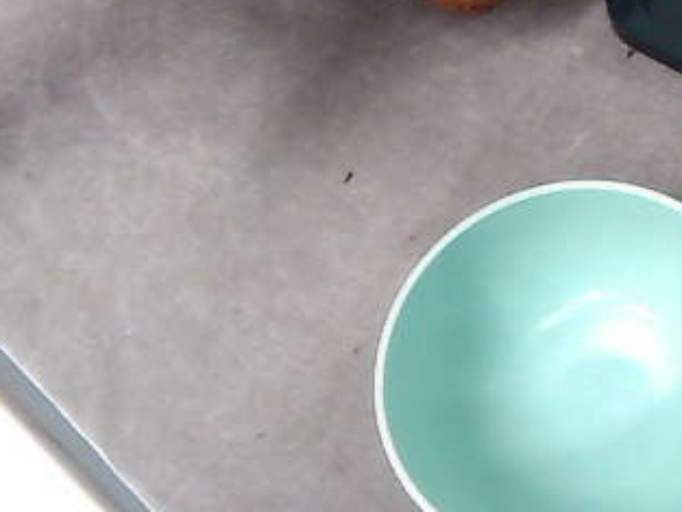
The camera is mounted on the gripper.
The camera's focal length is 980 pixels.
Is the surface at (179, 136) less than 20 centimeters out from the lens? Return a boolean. False
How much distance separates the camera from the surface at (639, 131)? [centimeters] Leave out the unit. 36.3
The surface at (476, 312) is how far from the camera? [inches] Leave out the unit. 12.9
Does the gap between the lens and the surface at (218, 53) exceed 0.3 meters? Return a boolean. True
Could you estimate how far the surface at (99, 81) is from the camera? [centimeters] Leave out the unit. 49.4
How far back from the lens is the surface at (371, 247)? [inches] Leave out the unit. 15.5
